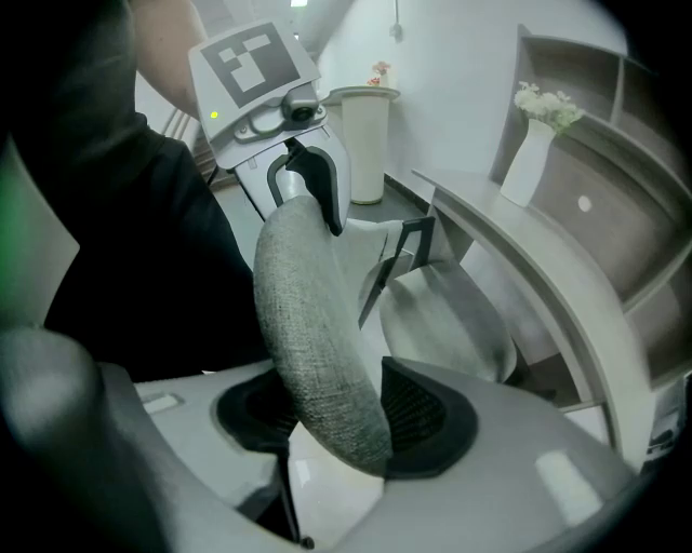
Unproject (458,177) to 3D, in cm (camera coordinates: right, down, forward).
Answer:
(34.7, -30.6, 40.2)

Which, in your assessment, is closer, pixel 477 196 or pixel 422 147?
pixel 477 196

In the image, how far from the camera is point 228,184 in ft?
5.78

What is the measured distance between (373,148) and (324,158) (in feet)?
3.46

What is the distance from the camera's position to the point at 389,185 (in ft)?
4.53

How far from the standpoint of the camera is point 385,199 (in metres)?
1.21

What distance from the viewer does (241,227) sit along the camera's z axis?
1127 millimetres

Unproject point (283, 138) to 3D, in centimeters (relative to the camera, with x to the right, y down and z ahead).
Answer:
(-5.6, -12.0, 11.2)

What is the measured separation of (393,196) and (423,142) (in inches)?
18.82

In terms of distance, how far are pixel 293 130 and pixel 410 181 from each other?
4.338 ft

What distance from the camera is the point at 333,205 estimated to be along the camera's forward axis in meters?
0.16

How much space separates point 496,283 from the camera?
608mm

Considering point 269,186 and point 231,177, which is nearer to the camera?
point 269,186

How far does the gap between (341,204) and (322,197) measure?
25 mm

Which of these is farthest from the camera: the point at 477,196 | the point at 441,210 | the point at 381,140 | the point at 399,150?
the point at 399,150

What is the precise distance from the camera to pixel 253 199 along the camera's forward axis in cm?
12.1

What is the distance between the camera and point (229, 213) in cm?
129.5
